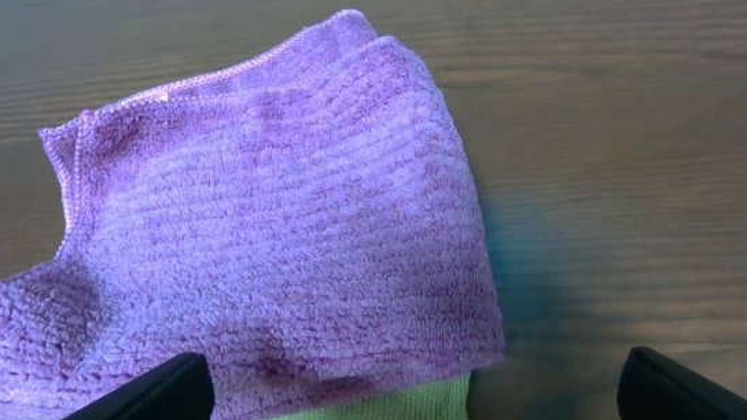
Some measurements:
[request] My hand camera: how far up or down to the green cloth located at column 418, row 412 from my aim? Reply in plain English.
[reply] Shift 0.060 m down to line up.
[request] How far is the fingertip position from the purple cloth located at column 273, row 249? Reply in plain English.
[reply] Estimated at 0.084 m.
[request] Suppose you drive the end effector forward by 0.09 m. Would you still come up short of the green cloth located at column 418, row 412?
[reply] No.
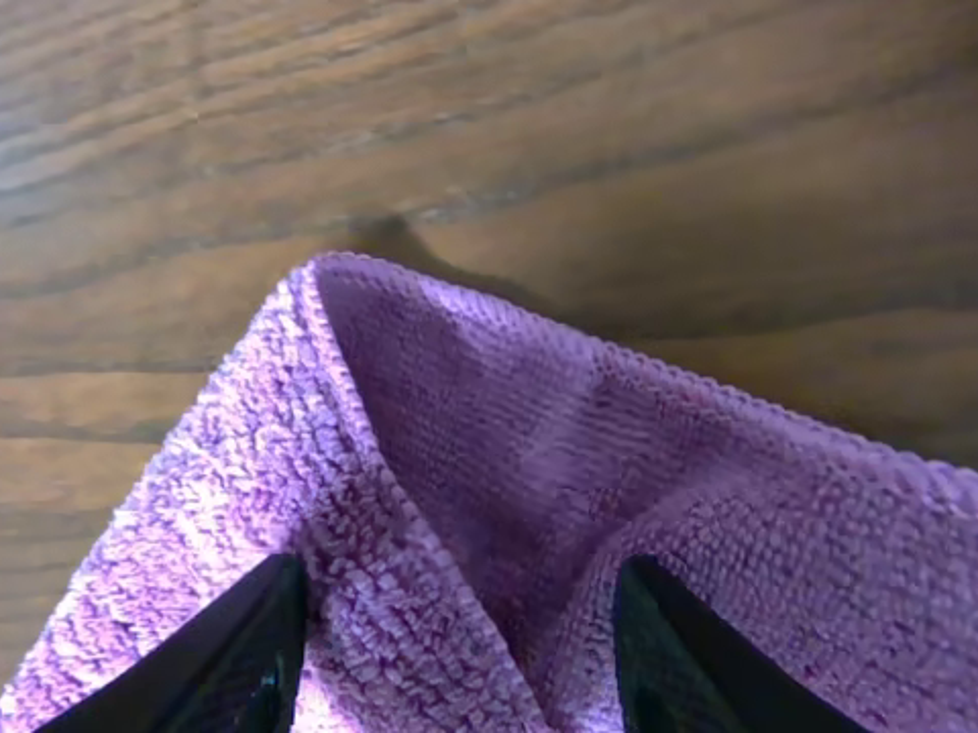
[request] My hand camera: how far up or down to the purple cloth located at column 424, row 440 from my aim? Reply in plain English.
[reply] Shift 0.016 m up to line up.
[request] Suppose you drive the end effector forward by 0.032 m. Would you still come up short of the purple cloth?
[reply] No.
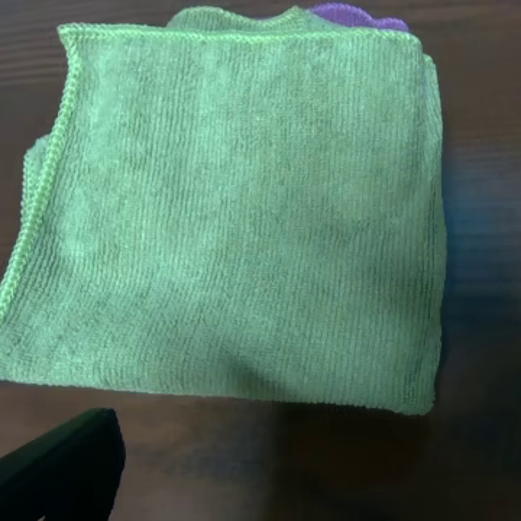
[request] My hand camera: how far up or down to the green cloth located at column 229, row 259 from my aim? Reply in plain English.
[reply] Shift 0.004 m up to line up.
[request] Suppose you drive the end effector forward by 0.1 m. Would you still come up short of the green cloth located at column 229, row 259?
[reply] No.
